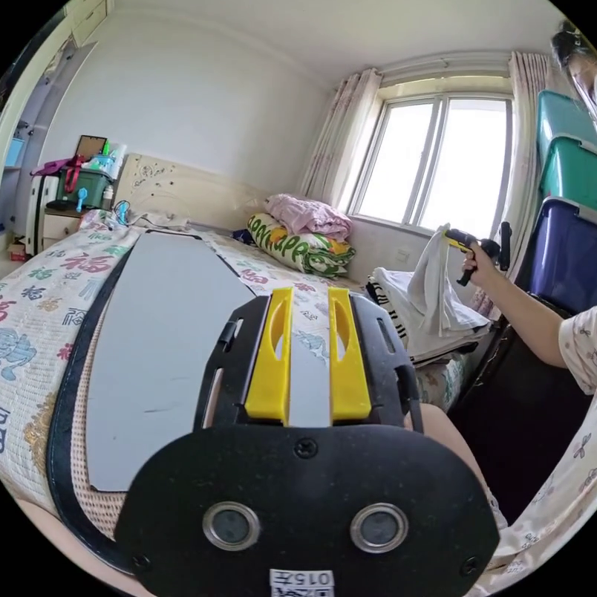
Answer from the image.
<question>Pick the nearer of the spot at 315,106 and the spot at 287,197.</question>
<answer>The closer one is the spot at 287,197.</answer>
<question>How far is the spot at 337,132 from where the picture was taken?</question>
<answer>The camera is 1.94 m from the spot at 337,132.</answer>
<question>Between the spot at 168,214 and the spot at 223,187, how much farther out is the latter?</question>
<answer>About 0.31 m.</answer>
